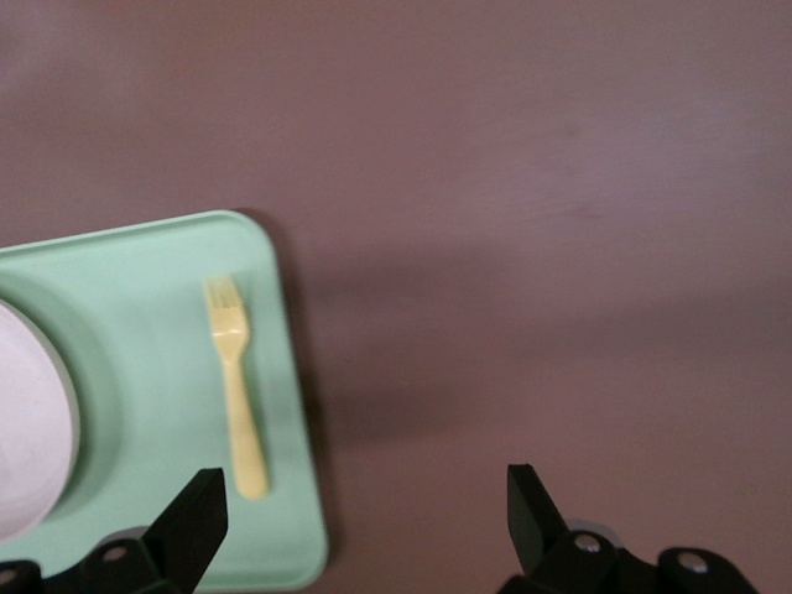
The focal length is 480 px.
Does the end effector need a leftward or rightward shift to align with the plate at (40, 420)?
Easy: left.
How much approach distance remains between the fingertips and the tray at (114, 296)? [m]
0.174 m or so.
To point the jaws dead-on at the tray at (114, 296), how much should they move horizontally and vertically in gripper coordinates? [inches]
To line the gripper up with the tray at (114, 296) in its own frame, it should move 7.3 in left and 1.6 in up.
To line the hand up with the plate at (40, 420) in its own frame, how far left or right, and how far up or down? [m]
The gripper should go 0.250 m left and 0.050 m down.
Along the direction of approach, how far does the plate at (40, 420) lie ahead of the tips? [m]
0.181 m along the approach axis.
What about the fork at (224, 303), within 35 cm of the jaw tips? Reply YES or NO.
YES
